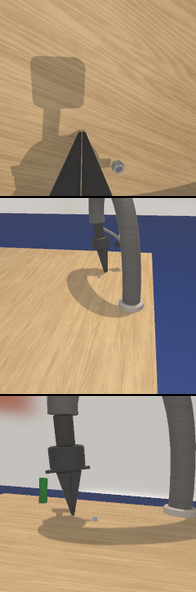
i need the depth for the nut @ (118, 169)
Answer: 5.7 inches
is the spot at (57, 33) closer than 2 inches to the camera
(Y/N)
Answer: N
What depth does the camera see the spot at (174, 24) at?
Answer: 4.7 inches
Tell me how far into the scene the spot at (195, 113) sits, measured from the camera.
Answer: 6.2 inches
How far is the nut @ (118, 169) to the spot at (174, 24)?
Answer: 6.3 inches
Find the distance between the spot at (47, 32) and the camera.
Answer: 3.5 inches
